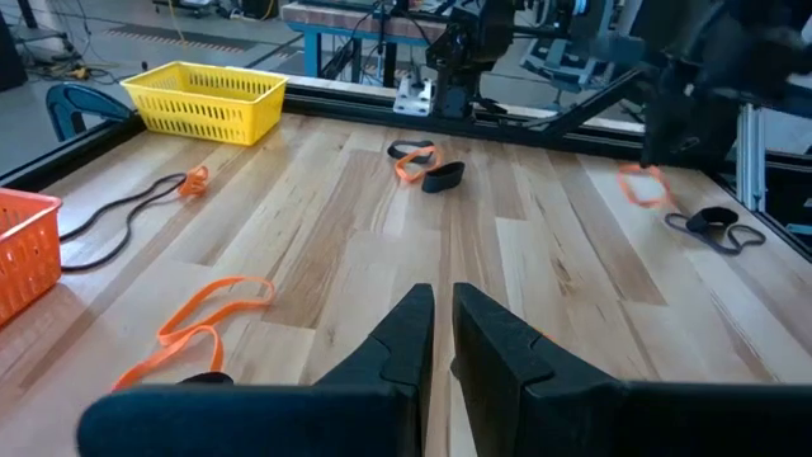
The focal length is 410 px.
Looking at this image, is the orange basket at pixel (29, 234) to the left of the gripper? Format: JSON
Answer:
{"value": true}
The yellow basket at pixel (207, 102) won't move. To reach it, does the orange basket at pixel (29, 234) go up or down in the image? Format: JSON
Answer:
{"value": "up"}
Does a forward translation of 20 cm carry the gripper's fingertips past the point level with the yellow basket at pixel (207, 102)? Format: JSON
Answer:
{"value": false}
